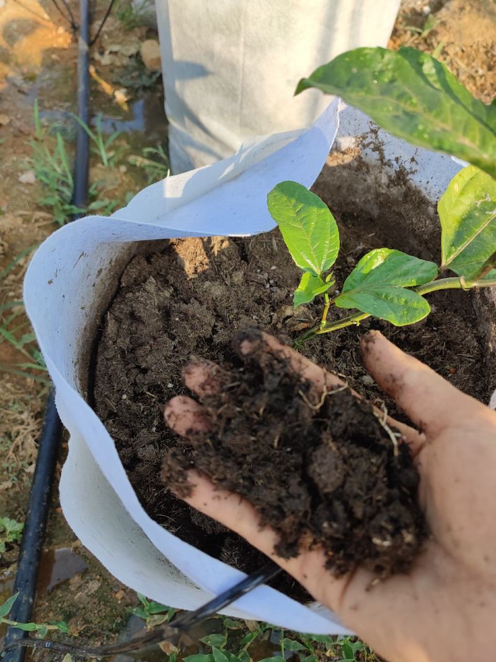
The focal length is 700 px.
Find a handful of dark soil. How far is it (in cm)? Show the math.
Pixel: (307, 465)
Endpoints: (204, 397), (420, 544)
Apparent span = sqrt((420 - 204)**2 + (544 - 397)**2) = 261 px
True span ~ 14.1 cm
Distance = focal length * true span / apparent span = 700 * 14.1 / 261 = 37.8 cm
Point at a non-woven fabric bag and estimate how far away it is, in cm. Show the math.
Pixel: (71, 334)
Endpoints: (135, 589), (178, 175)
Apparent span = sqrt((178 - 135)**2 + (589 - 175)**2) = 416 px
True span ~ 25.5 cm
Distance = focal length * true span / apparent span = 700 * 25.5 / 416 = 42.9 cm
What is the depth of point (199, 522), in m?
0.443
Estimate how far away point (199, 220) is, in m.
0.466
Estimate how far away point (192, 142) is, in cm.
62.0
